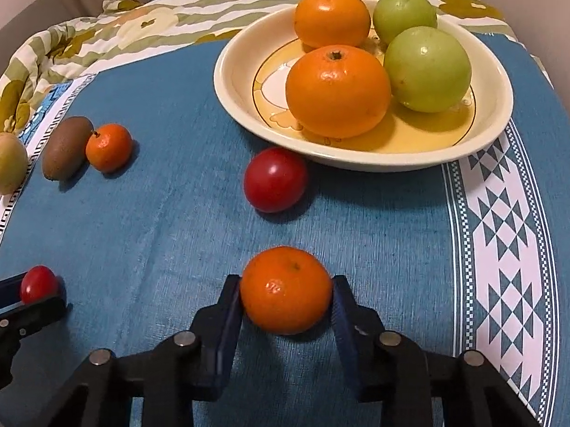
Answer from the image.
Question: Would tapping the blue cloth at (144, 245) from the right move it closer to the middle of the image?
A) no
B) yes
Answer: A

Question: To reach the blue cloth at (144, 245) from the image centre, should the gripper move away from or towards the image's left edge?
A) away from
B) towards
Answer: B

